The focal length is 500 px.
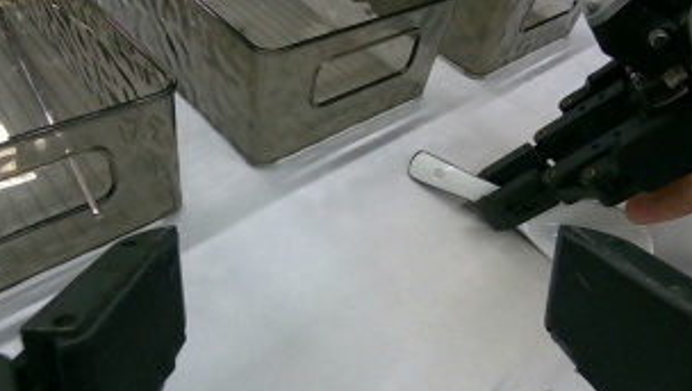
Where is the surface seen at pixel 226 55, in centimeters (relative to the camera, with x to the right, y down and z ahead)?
(-6.1, -7.1, 25.4)

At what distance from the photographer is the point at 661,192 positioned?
23.3 cm

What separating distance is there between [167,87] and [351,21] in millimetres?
225

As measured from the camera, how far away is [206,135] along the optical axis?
0.297m

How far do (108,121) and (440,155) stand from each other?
203 millimetres

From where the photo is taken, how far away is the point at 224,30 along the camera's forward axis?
0.801 feet

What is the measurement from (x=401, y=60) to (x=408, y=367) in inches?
7.76

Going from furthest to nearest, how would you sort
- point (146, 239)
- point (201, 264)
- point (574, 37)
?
point (574, 37)
point (201, 264)
point (146, 239)

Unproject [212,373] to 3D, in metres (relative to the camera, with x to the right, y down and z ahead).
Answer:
(-0.056, 0.075, 0.200)

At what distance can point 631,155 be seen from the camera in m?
0.220

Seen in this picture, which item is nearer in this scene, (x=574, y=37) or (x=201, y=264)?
(x=201, y=264)

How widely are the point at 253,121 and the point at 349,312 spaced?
0.111 meters

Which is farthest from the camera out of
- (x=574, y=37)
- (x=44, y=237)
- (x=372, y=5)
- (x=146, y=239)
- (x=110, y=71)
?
(x=574, y=37)

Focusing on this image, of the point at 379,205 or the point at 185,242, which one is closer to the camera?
the point at 185,242

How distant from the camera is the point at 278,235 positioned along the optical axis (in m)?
0.256

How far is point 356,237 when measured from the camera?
26.4 centimetres

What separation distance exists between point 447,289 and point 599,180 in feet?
0.286

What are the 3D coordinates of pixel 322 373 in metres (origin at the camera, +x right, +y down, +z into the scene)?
(-0.010, 0.077, 0.209)

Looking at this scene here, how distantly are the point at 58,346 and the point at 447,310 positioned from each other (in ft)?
0.676

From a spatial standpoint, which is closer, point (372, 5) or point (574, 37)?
point (372, 5)

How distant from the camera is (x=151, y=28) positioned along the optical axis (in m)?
0.311

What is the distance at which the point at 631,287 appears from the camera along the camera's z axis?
0.078 m

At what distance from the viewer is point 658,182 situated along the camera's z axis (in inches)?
8.74
